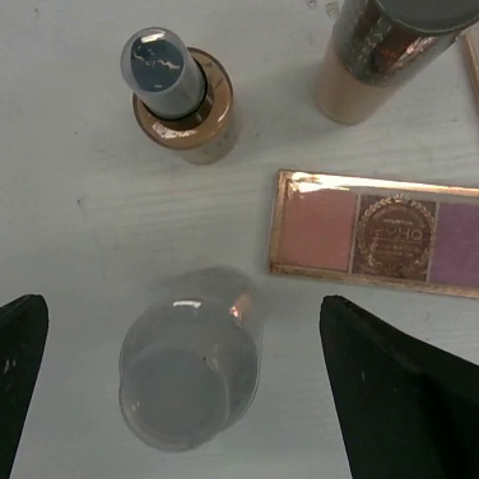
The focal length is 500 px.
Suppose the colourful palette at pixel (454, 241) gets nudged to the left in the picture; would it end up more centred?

Yes.

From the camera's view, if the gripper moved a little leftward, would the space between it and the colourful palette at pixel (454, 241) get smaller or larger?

Larger.

